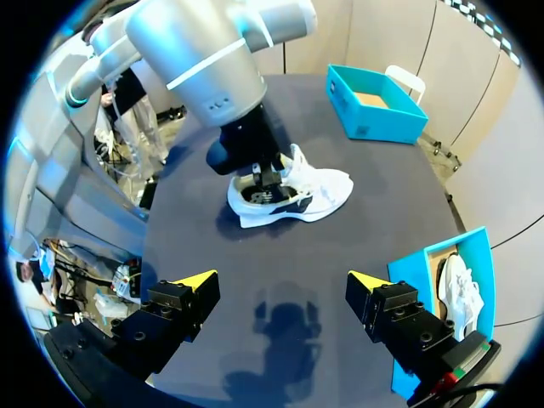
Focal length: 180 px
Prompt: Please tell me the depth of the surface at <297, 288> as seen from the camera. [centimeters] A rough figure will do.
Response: around 35 centimeters

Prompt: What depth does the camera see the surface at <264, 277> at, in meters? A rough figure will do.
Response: around 0.36 meters

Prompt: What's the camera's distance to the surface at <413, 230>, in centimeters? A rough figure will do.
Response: around 40 centimeters

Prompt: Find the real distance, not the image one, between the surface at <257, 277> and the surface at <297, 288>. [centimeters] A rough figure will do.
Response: around 9 centimeters

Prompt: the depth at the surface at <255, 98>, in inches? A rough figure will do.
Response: around 6 inches

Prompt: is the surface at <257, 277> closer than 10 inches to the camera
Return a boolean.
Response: false

